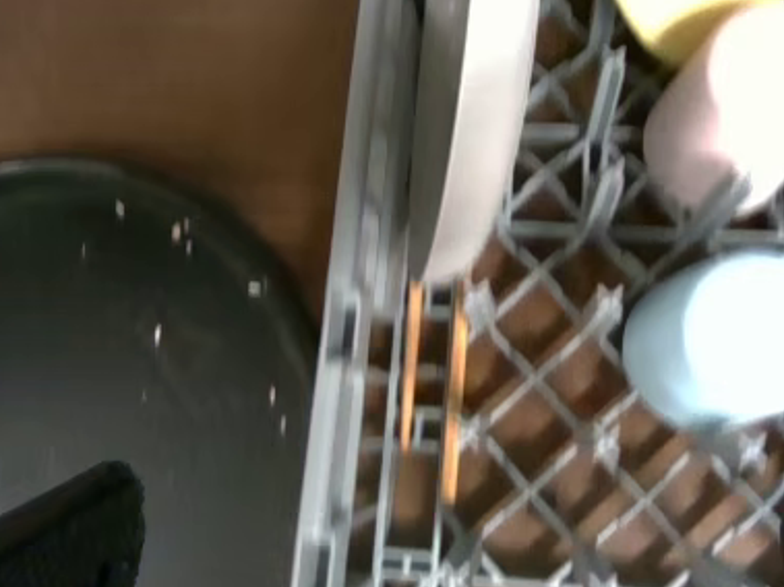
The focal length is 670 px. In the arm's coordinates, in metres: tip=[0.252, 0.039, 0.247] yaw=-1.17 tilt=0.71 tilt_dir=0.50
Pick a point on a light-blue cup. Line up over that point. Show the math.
Light-blue cup: at (737, 340)
Where the gripper would land: (504, 461)
Gap right in the picture ~ 0.087 m
Gap up in the picture ~ 0.044 m
Picture right, in the arm's axes = (cos(yaw), sin(yaw)) = (cos(-1.17), sin(-1.17)) = (0.390, -0.921)
Picture up, in the arm's axes = (-sin(yaw), cos(yaw)) = (0.921, 0.390)
Move = gap right * picture right + gap up * picture up = 0.087 * (0.390, -0.921) + 0.044 * (0.921, 0.390) = (0.074, -0.063) m
Goal = tip + move = (0.252, 0.039) + (0.074, -0.063) = (0.326, -0.024) m
Distance to move = sqrt(0.074**2 + (-0.063)**2) = 0.097 m
Already lined up (within 0.02 m)? 0.097 >= 0.02, so no
